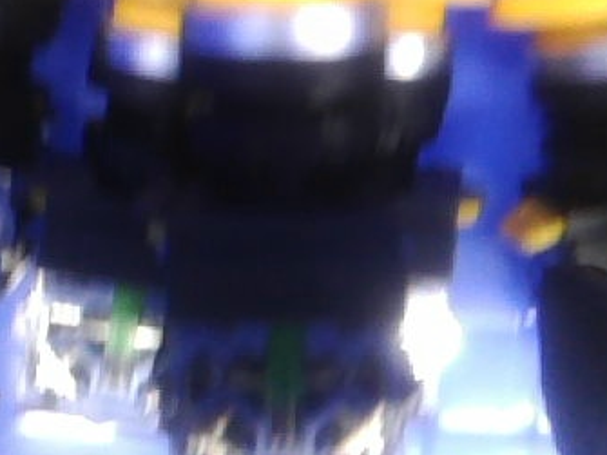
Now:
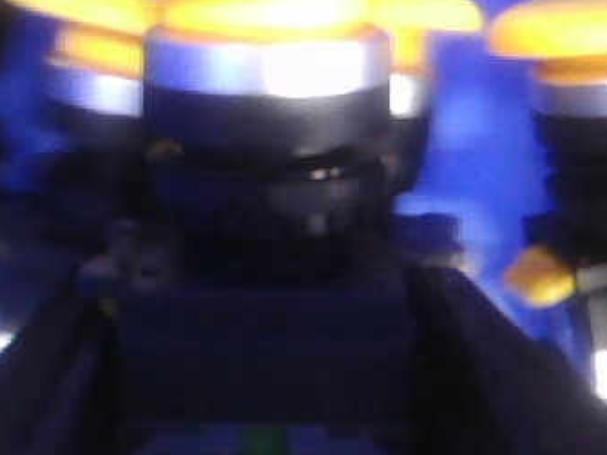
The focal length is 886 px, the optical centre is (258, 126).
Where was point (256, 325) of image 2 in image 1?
[292, 246]
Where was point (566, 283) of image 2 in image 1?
[557, 225]
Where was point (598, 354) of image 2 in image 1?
hidden
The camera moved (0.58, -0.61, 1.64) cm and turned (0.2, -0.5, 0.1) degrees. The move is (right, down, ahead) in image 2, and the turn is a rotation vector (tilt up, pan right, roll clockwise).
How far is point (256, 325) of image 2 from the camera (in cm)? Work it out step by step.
In image 1: (292, 246)
Lens distortion: small
With the camera's turn undone = (292, 246) rotated by (-0.2, 0.5, -0.1) degrees = (300, 249)
Disparity in y = 249 - 325 = -76 px
Pixels from centre = 249 - 126 = 123 px
Depth = (focal length × move down - pixels from centre × move ahead) / disparity = (886 × (-0.61) - 123 × 1.64) / (-76) = (-540.46 - 201.72) / (-76) = -742.18 / (-76) = 9.8 cm
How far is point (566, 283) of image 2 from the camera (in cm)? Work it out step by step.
In image 1: (557, 225)
Lens distortion: small
With the camera's turn undone = (557, 225) rotated by (-0.2, 0.5, -0.1) degrees = (566, 228)
Disparity in y = 228 - 283 = -55 px
Pixels from centre = 228 - 126 = 102 px
Depth = (focal length × move down - pixels from centre × move ahead) / disparity = (886 × (-0.61) - 102 × 1.64) / (-55) = (-540.46 - 167.28) / (-55) = -707.74 / (-55) = 12.9 cm
